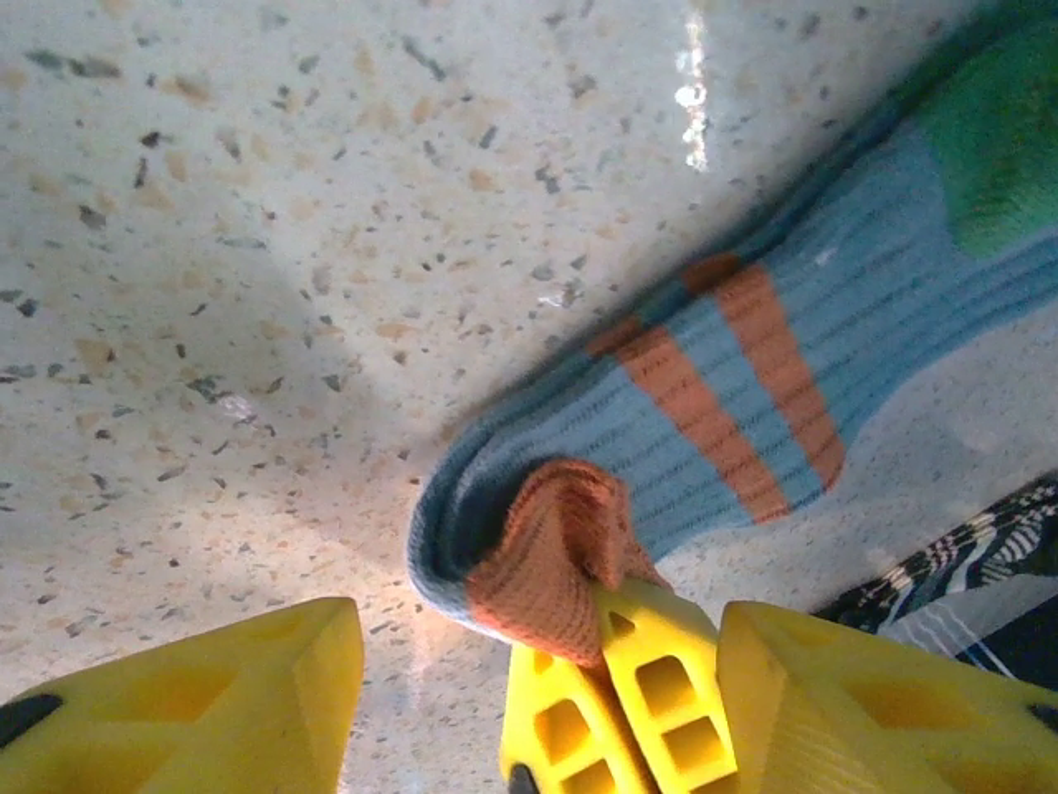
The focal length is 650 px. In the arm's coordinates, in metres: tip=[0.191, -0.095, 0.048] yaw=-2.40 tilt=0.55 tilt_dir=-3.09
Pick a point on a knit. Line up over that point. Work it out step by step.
Knit: at (714, 412)
Where the gripper would land: (460, 473)
Gap right in the image ≈ 0.054 m
Gap up in the image ≈ -0.008 m, after correcting for the viewing angle (in raw pixels, the point is above the landing spot)
Image right, in the arm's axes = (cos(yaw), sin(yaw)) = (cos(-2.40), sin(-2.40)) = (-0.737, -0.675)
Image up, in the arm's axes = (-sin(yaw), cos(yaw)) = (0.675, -0.737)
Move = gap right · image right + gap up · image up = 0.054 · (-0.737, -0.675) + (-0.008) · (0.675, -0.737) = (-0.045, -0.031) m
Goal = tip + move = (0.191, -0.095) + (-0.045, -0.031) = (0.146, -0.126) m
Distance to move = √((-0.045)² + (-0.031)²) = 0.055 m
Lined up before moving (within 0.02 m)? 0.055 ≥ 0.02, so no
